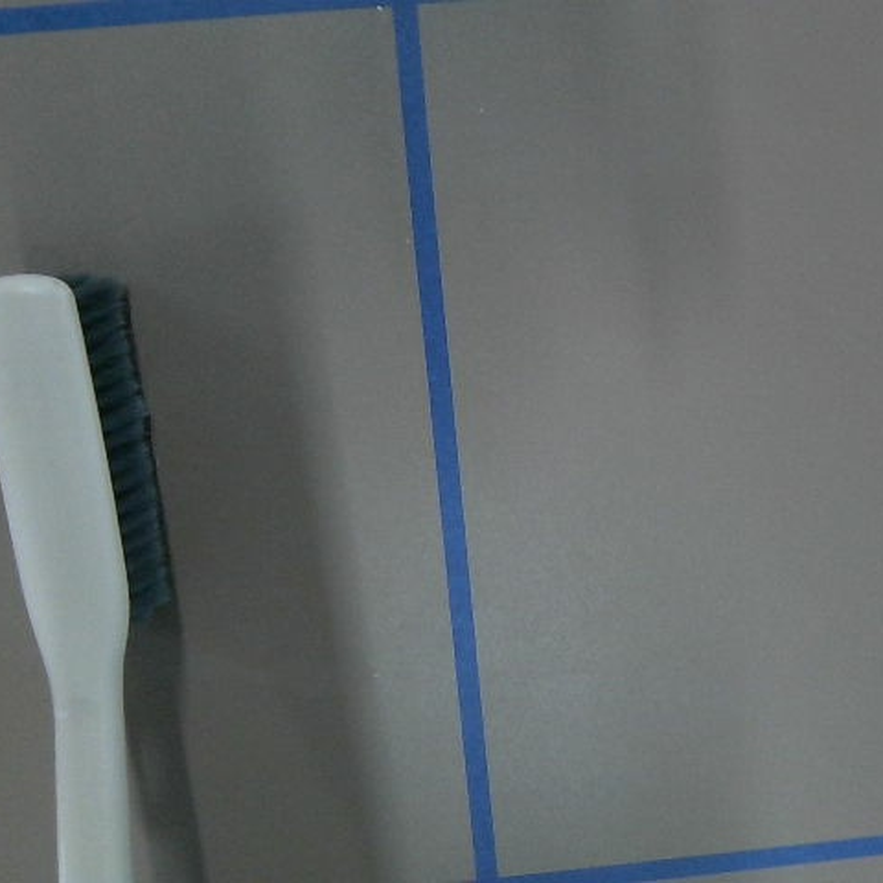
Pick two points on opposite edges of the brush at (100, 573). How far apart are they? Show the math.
Actual size ≈ 5.9 cm
Endpoints: (23, 586), (168, 563)
Apparent size = √((168 − 23)² + (586 − 563)²) = 147 px
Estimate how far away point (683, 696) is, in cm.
39.0
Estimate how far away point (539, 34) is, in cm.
35.0
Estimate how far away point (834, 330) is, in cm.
37.2
